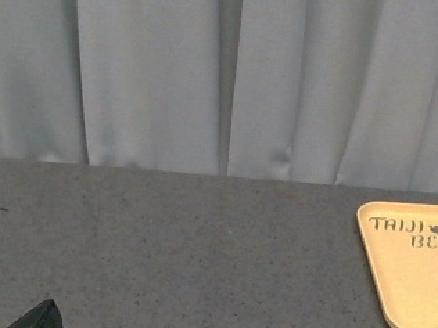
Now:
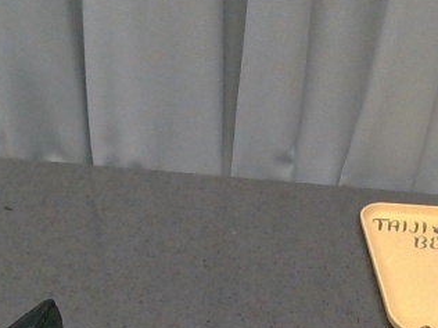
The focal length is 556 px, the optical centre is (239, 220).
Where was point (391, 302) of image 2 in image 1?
[387, 301]
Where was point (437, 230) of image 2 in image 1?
[434, 229]
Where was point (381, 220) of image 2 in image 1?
[378, 219]
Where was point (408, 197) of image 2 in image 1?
[404, 196]
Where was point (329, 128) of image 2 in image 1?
[325, 127]
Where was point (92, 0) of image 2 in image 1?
[86, 0]
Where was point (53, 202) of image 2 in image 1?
[49, 203]
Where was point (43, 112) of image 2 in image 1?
[39, 113]
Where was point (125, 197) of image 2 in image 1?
[121, 197]
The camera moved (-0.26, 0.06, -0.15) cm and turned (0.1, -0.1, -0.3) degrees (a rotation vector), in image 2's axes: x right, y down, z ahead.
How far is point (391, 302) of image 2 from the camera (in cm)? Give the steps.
Same point in image 1: (387, 301)
Lens distortion: small
Without the rotation = (387, 301) rotated by (-0.1, 0.1, 0.3) degrees = (388, 303)
Disparity in x = 388 − 391 = -3 px, too small to triangulate
Depth by eye ≈ 53.5 cm
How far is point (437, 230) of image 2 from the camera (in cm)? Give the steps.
Same point in image 1: (434, 229)
Lens distortion: small
Without the rotation = (434, 229) rotated by (-0.1, 0.1, 0.3) degrees = (435, 231)
Disparity in x = 435 − 437 = -2 px, too small to triangulate
Depth by eye ≈ 65.6 cm
